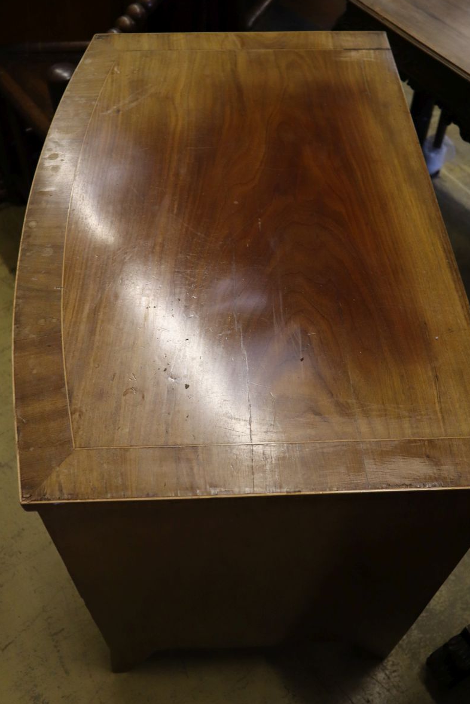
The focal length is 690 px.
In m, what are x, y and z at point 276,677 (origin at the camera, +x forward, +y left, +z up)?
(1.31, -0.08, -0.61)

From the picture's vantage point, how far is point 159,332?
2.86 ft

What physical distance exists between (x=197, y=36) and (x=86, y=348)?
0.72 meters

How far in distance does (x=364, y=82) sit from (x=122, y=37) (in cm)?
45

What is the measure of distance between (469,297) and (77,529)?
1397mm

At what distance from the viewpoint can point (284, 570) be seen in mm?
971

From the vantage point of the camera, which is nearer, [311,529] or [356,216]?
[311,529]

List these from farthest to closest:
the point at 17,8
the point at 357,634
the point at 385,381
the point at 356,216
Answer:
the point at 17,8, the point at 357,634, the point at 356,216, the point at 385,381

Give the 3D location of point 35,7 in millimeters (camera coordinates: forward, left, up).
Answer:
(1898, 557, 964)

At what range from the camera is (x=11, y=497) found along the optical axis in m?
1.52

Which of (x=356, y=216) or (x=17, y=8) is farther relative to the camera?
(x=17, y=8)

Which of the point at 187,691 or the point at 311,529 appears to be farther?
the point at 187,691

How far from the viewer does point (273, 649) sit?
1.34 meters

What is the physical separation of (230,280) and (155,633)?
622 mm

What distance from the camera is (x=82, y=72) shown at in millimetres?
1193

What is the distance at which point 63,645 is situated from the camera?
1.34 meters

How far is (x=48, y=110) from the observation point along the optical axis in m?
1.61

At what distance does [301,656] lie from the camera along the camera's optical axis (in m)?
1.34

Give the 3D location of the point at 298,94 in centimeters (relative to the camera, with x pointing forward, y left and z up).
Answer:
(119, -11, 45)

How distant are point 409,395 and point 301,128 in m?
0.54

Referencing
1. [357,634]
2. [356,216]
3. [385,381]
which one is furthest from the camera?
[357,634]

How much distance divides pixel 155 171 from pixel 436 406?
555 mm

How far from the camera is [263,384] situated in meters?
0.83
